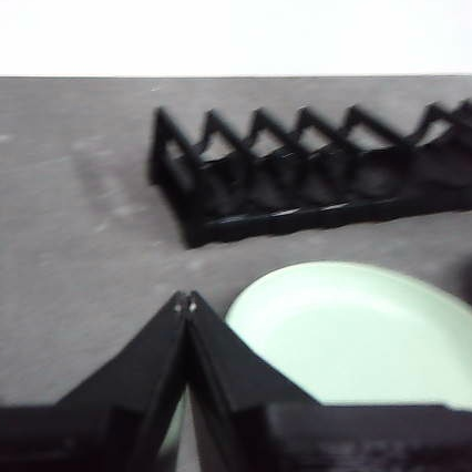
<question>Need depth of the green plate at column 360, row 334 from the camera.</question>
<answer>The camera is 13.9 inches from the green plate at column 360, row 334.</answer>
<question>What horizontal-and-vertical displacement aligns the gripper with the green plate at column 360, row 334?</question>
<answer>Move 4.8 inches right and 5.4 inches down.</answer>
